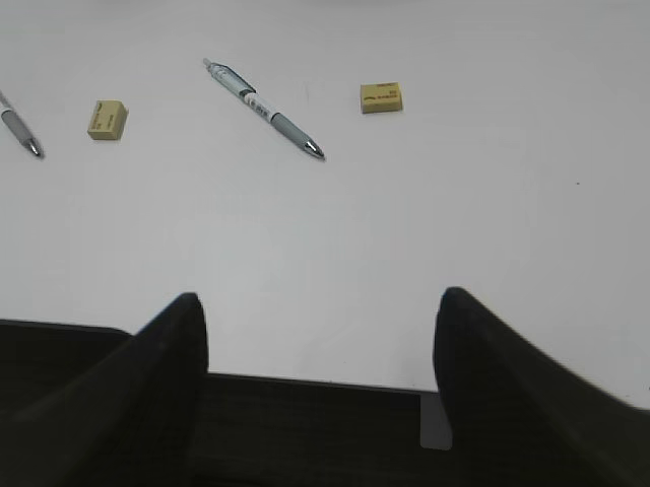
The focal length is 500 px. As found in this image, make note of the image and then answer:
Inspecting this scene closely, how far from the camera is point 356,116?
0.411 m

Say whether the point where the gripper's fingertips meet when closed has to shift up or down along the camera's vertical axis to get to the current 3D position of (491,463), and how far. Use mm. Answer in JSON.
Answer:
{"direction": "down", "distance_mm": 17}

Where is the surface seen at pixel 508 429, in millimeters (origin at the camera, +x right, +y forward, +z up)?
(30, 82, -33)

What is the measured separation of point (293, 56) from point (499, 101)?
7.14 inches

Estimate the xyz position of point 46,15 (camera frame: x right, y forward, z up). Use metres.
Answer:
(-0.270, 0.483, 0.202)

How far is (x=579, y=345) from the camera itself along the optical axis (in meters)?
0.320

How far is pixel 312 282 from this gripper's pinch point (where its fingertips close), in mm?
227

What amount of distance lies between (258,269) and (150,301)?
0.077 meters

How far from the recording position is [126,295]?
13.79 inches

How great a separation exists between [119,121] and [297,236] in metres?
0.184

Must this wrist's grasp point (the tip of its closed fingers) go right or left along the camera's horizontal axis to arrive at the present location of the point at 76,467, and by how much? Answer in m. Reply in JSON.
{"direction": "left", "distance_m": 0.029}

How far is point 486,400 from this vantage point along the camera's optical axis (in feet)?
0.298

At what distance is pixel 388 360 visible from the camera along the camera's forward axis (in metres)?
0.321

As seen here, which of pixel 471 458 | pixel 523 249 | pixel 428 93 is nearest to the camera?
pixel 471 458

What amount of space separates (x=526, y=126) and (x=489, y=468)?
35.6cm

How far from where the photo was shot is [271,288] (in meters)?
0.347

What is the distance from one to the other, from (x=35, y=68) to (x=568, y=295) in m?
0.479

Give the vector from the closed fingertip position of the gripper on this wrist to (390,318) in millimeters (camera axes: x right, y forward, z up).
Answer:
(44, 213, -37)

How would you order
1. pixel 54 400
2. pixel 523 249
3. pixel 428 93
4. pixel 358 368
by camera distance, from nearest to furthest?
pixel 54 400, pixel 358 368, pixel 523 249, pixel 428 93

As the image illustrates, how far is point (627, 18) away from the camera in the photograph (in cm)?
44.4

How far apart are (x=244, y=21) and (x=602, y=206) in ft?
1.126

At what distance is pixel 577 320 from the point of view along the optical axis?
32.7 centimetres

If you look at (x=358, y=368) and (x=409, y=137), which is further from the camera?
(x=409, y=137)

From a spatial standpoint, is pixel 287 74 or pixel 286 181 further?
pixel 287 74

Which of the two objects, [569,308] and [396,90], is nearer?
[569,308]

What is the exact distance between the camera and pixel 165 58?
451 millimetres

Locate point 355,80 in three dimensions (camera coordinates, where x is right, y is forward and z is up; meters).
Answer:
(0.025, 0.428, 0.124)
